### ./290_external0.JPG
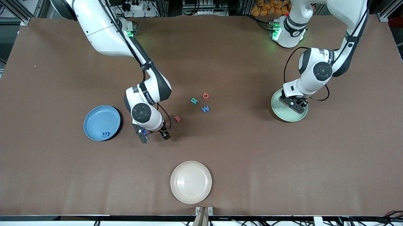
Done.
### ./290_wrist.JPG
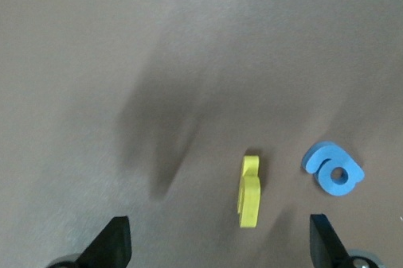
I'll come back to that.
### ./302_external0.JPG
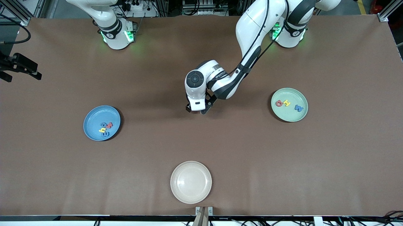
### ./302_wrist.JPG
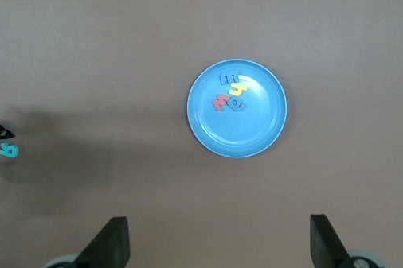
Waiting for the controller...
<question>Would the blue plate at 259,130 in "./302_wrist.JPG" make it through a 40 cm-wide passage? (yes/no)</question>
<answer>Yes.</answer>
